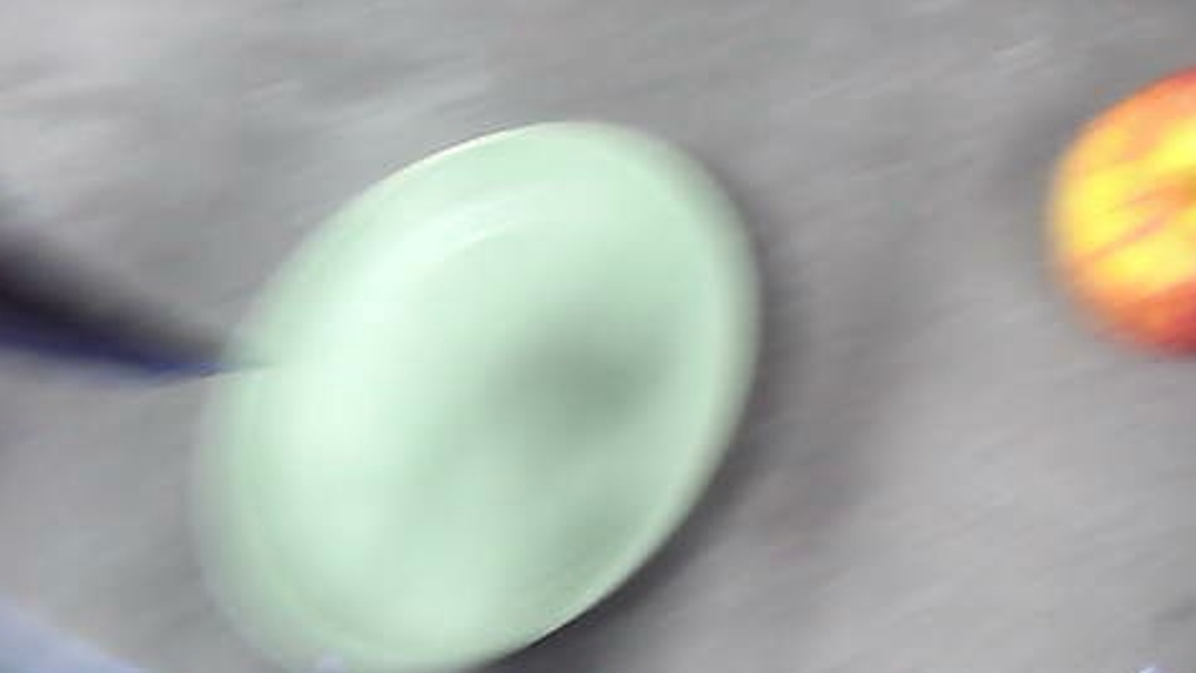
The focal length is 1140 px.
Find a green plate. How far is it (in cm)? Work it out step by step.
Pixel: (483, 415)
Edge pixels: (245, 631), (702, 173)
Size in pixels = sqrt((702 - 245)^2 + (631 - 173)^2) = 647 px
Real size: about 23.6 cm
Depth = focal length * real size / size in pixels = 1140 * 23.6 / 647 = 41.6 cm
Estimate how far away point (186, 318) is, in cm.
48.6
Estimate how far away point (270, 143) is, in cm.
50.7
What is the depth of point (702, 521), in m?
0.371
